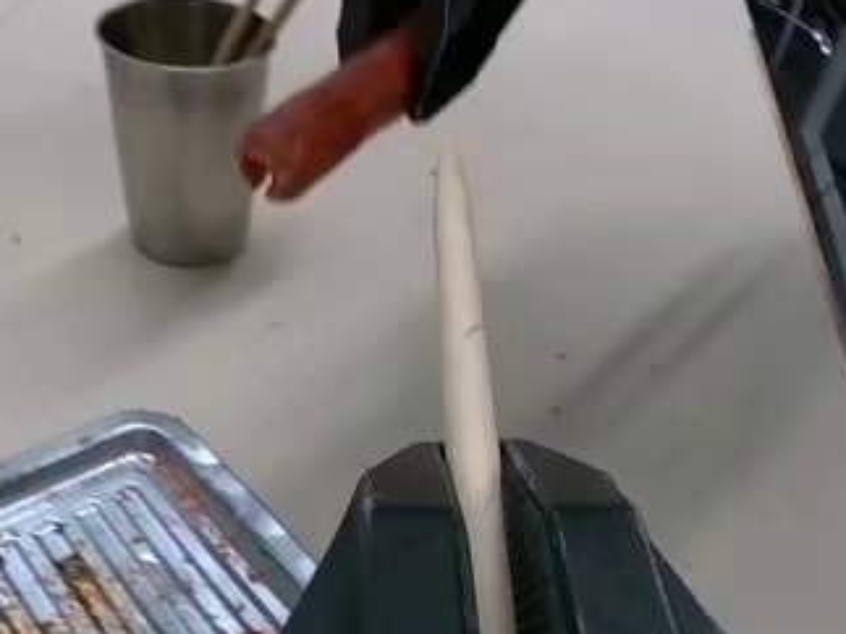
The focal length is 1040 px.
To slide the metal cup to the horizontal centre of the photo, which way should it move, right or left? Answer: right
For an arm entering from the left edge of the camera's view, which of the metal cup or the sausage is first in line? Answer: the metal cup
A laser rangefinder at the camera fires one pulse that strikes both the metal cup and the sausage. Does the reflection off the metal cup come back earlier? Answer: no
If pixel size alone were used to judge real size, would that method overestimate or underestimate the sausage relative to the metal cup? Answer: overestimate
